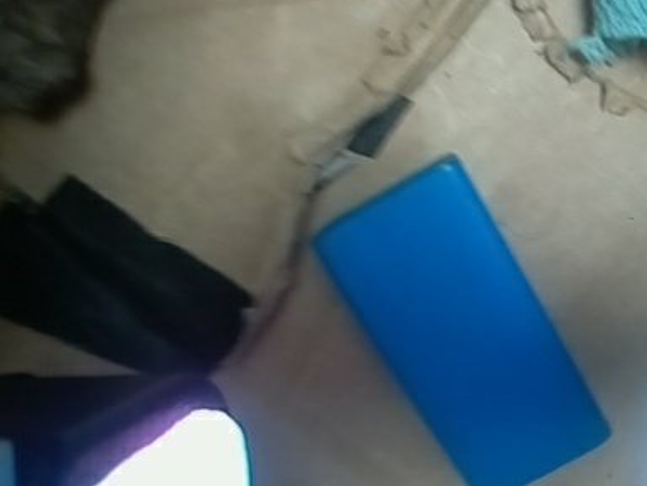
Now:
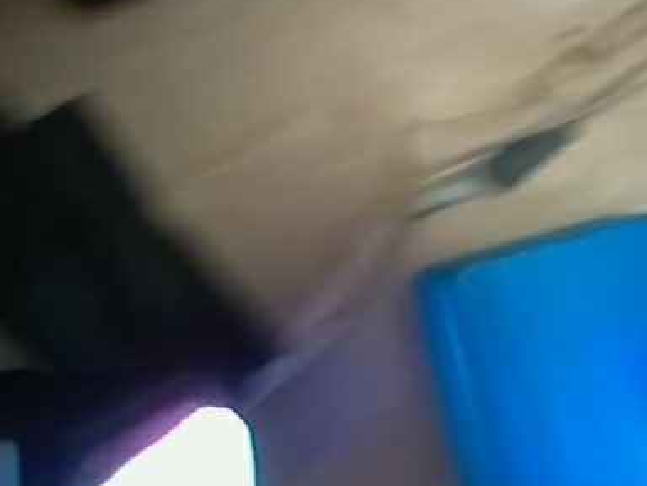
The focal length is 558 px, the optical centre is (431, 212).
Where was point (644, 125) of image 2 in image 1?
[450, 85]
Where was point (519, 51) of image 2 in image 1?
[349, 60]
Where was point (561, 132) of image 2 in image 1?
[395, 107]
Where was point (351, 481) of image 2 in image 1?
[324, 380]
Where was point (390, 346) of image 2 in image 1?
[322, 285]
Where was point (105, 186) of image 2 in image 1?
[102, 235]
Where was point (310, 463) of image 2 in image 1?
[294, 375]
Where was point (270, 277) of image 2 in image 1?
[230, 262]
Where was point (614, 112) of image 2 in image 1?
[426, 82]
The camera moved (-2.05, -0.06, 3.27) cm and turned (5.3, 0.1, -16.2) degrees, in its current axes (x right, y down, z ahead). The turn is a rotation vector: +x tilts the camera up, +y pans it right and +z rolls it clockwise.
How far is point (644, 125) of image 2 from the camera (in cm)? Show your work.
In image 1: (450, 85)
Lens distortion: small
With the camera's turn undone = (450, 85) rotated by (-5.3, -0.1, 16.2) degrees = (476, 148)
Disparity in x = 476 - 644 = -168 px
Pixels from centre = 476 - 431 = 45 px
Depth = (focal length × move right - pixels from centre × move ahead) / disparity = (558 × (-2.05) - 45 × 3.27) / (-168) = (-1143.9 - 147.15) / (-168) = -1291.05 / (-168) = 7.7 cm
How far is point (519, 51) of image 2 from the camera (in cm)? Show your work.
In image 1: (349, 60)
Lens distortion: small
With the camera's turn undone = (349, 60) rotated by (-5.3, -0.1, 16.2) degrees = (387, 97)
Disparity in x = 387 - 519 = -132 px
Pixels from centre = 387 - 431 = -44 px
Depth = (focal length × move right - pixels from centre × move ahead) / disparity = (558 × (-2.05) - (-44) × 3.27) / (-132) = (-1143.9 - (-143.88)) / (-132) = -1000.02 / (-132) = 7.6 cm
